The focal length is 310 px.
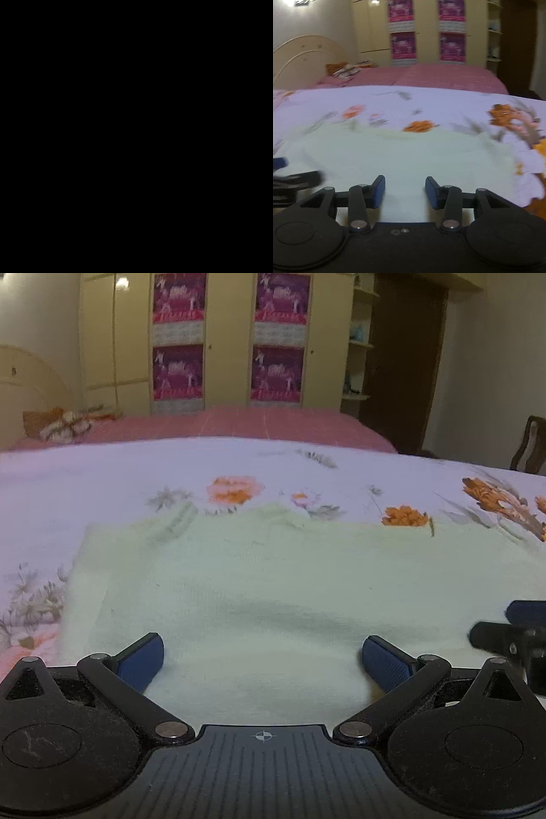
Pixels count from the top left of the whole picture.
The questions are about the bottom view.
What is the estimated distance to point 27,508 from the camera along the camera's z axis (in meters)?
0.250

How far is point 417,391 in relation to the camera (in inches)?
107.58

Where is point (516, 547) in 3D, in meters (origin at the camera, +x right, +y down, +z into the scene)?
(0.248, -0.002, 0.252)

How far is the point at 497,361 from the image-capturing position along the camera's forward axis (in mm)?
1874

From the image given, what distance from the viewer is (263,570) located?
0.199 m

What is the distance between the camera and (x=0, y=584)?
6.72 inches

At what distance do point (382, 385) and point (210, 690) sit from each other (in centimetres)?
323.4

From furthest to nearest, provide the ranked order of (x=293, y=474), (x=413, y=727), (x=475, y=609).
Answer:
1. (x=293, y=474)
2. (x=475, y=609)
3. (x=413, y=727)

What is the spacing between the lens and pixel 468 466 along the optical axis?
458 millimetres

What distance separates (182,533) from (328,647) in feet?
0.451

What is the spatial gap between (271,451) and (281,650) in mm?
294

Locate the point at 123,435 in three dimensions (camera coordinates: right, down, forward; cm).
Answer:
(-77.4, -58.6, 144.5)

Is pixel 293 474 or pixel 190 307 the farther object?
pixel 190 307

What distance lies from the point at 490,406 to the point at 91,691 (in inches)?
123.65

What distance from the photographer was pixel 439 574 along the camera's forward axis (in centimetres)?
20.8

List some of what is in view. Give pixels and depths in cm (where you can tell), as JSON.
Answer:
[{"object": "floral bedsheet", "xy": [54, 491], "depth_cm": 27.9}, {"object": "patterned pillow", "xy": [62, 425], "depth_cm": 135.7}, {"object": "pink bed", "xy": [222, 425], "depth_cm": 144.6}, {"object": "wooden chair", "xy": [537, 445]}, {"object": "pale green knitted garment", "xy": [284, 583], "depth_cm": 19.1}]

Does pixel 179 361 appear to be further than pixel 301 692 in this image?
Yes

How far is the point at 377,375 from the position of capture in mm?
2619
